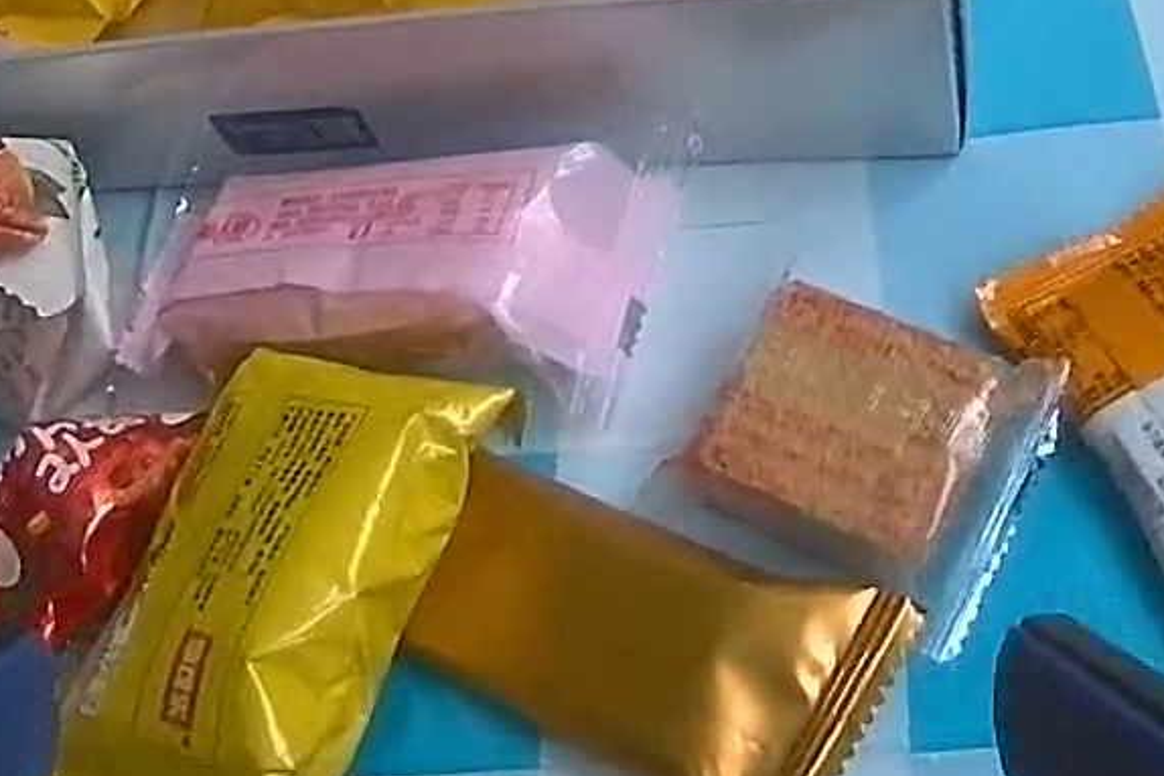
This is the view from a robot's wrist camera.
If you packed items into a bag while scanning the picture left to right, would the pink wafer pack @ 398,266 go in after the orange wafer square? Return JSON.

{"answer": "no"}

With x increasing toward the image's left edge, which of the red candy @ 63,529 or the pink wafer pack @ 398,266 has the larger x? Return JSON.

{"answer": "the red candy"}

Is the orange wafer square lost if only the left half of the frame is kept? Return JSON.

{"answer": "yes"}

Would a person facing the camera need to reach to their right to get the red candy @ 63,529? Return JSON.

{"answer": "yes"}

